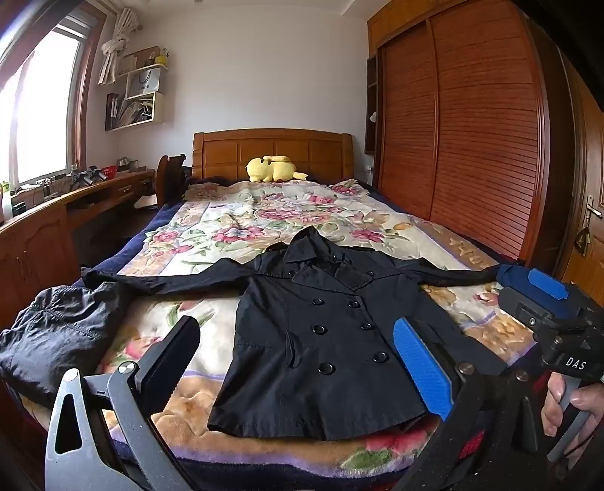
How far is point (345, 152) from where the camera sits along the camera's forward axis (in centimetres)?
192.0

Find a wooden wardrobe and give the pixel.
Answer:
(472,132)

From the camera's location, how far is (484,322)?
1.292ft

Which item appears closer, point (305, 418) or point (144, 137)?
point (305, 418)

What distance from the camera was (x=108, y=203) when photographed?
3.713 ft

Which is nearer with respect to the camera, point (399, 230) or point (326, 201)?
point (399, 230)

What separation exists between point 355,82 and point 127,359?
2423 millimetres

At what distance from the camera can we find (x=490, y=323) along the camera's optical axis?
0.384 m

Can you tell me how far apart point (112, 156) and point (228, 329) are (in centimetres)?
212.8

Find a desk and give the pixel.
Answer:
[57,212]

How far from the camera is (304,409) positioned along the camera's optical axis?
0.249 meters

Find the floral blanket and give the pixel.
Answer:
(234,212)

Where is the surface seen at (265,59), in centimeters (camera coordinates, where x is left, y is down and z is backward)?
(26.3, -171.5, -151.2)

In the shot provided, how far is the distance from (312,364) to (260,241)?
1.795 feet

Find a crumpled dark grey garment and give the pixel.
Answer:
(57,329)

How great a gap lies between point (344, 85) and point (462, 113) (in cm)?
134.3

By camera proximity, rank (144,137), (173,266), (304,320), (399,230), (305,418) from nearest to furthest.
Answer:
(305,418)
(304,320)
(173,266)
(399,230)
(144,137)

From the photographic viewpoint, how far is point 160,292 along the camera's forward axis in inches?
18.23

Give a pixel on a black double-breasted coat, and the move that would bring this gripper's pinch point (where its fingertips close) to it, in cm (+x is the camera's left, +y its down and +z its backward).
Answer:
(321,321), offset (-4.9, 9.4, -30.3)

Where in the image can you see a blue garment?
(513, 272)

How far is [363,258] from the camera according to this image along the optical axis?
0.675m

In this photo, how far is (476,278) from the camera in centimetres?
53.3

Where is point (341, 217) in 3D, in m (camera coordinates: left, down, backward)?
(-0.216, -0.173, -1.091)
